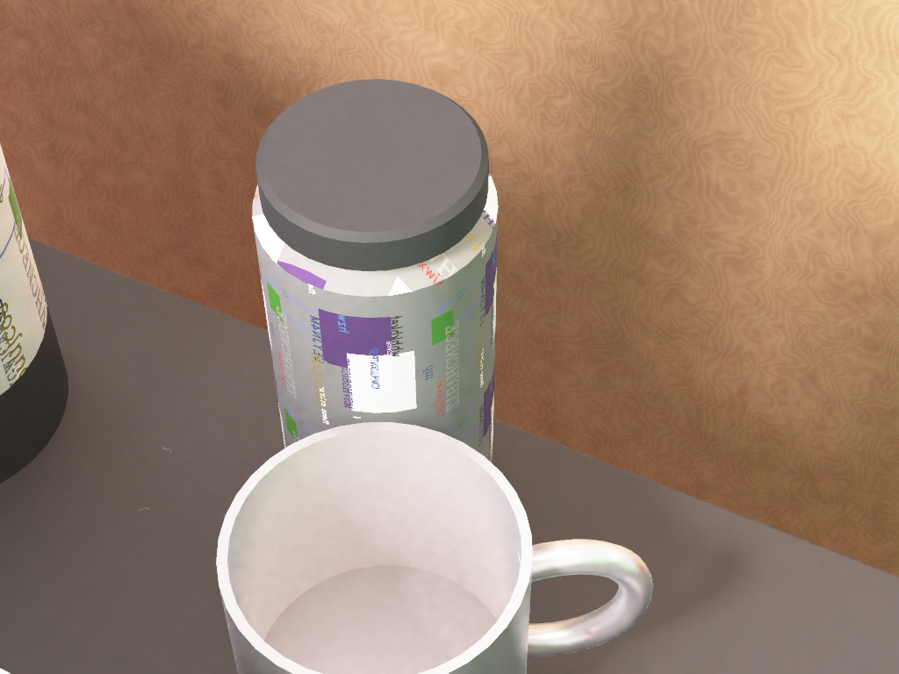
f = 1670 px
Tell me the distance from the camera to the point at (x=364, y=277).
approx. 0.445 meters
Tell me the distance from the camera to the mug @ (x=400, y=562).
approx. 0.539 meters
Tell me the distance from the camera to the jar @ (x=379, y=261).
approx. 0.439 meters
Tell me the distance from the camera to the point at (x=431, y=276).
approx. 0.448 meters
